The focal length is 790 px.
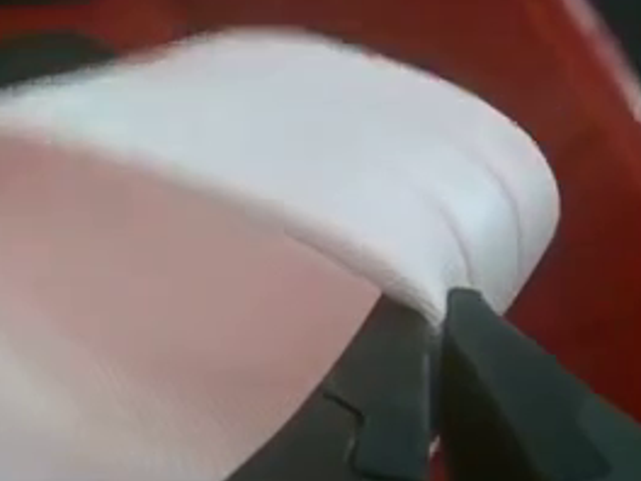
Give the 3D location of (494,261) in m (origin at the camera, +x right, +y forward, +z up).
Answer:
(0.029, 0.130, -0.003)

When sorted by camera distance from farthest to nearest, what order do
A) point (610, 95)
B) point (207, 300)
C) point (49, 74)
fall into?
point (49, 74), point (610, 95), point (207, 300)

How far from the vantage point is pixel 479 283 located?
0.405 ft

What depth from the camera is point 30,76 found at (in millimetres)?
355

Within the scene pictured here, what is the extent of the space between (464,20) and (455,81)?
0.088 ft

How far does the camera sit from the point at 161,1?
17.72 inches

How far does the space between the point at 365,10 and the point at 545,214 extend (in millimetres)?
237

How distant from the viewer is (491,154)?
5.87 inches

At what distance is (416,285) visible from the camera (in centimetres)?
10.4

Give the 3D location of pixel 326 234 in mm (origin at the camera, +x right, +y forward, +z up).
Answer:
(1, 115, 1)

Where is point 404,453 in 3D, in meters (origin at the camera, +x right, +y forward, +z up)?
(0.007, 0.063, -0.017)

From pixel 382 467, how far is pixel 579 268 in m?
0.283

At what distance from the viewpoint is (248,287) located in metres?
0.138

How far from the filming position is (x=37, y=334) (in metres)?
0.139

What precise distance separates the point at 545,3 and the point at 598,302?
0.124 metres

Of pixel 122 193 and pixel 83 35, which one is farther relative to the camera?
pixel 83 35

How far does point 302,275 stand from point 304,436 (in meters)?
0.069

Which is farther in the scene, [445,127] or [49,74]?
[49,74]

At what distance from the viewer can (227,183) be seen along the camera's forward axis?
123mm

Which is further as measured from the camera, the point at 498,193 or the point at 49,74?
the point at 49,74

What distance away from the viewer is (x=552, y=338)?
1.132 feet

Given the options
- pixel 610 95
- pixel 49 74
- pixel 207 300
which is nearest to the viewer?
pixel 207 300

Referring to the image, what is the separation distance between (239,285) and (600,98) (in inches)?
8.32
